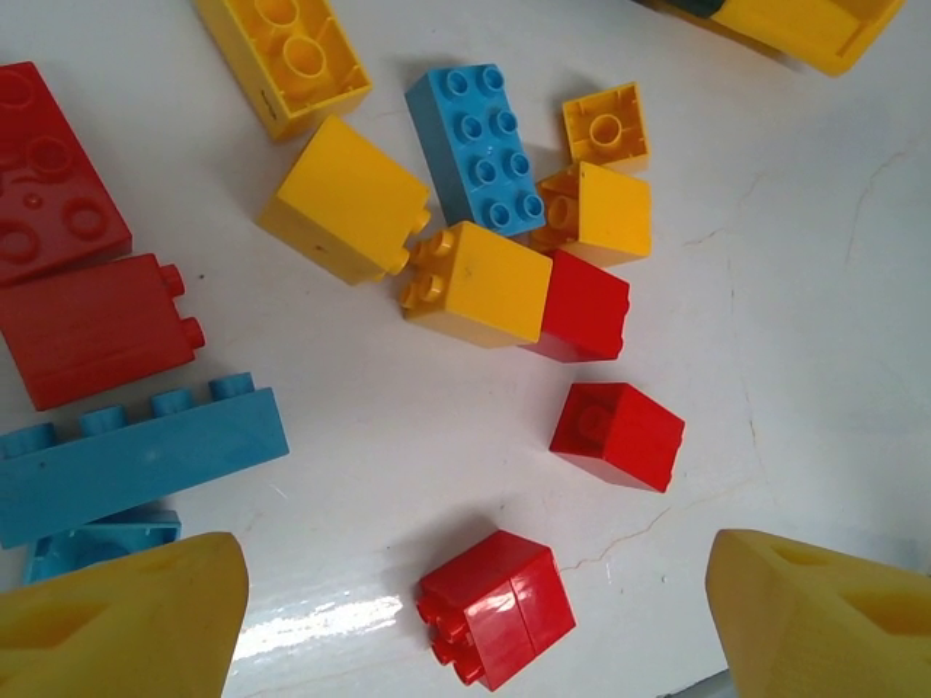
In camera directions, the small red brick near (492, 610) must be moved to the big red block near (96, 327) by 104 millimetres left, 90 millimetres up and 37 millimetres back.
In distance from the camera, the flat blue brick near (473, 146) compared with the long blue brick near (138, 460) is farther.
Answer: to be horizontally centred in the photo, the long blue brick near (138, 460) moves right.
